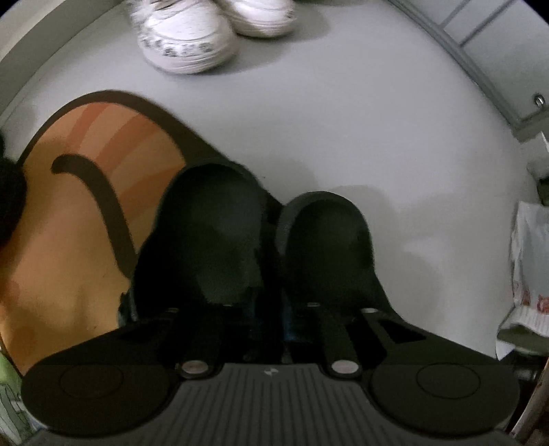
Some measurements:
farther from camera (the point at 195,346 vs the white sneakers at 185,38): the white sneakers at 185,38
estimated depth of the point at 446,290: 0.262 m
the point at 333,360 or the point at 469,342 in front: the point at 333,360
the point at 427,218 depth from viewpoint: 0.268 m
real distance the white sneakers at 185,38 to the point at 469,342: 0.523 m
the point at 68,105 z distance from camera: 0.222 m
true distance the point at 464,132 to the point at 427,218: 0.191 m
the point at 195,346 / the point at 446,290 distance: 0.314 m
